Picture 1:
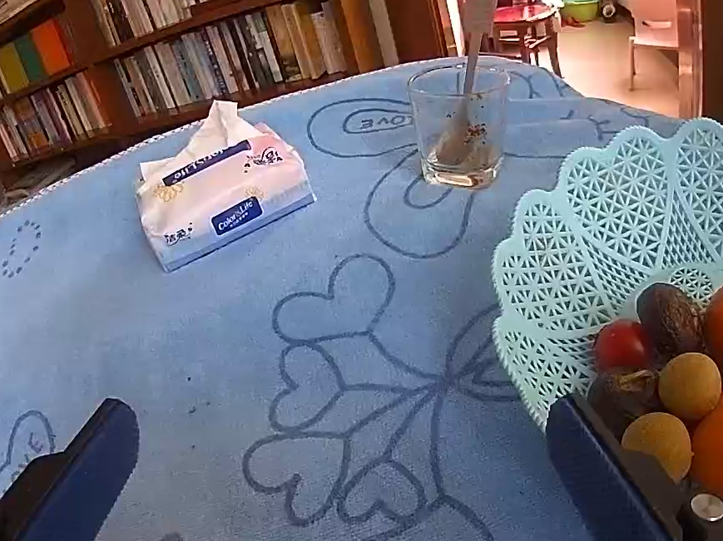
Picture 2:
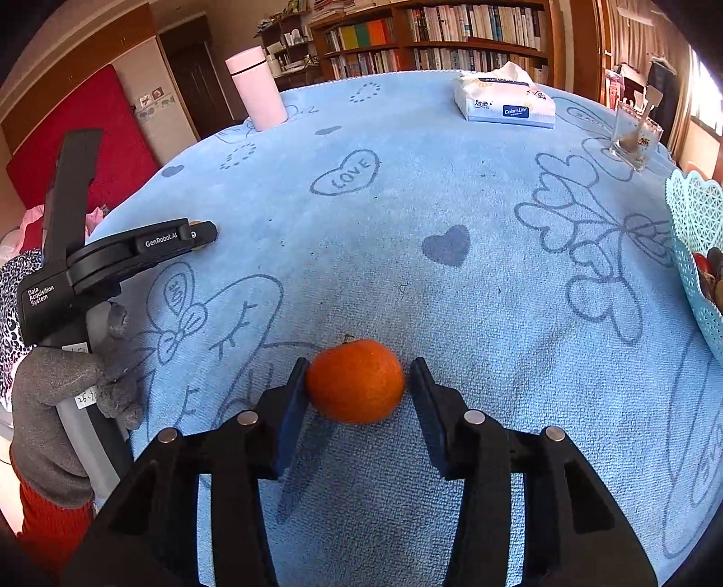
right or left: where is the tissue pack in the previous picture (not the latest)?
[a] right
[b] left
b
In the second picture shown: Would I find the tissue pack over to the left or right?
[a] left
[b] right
b
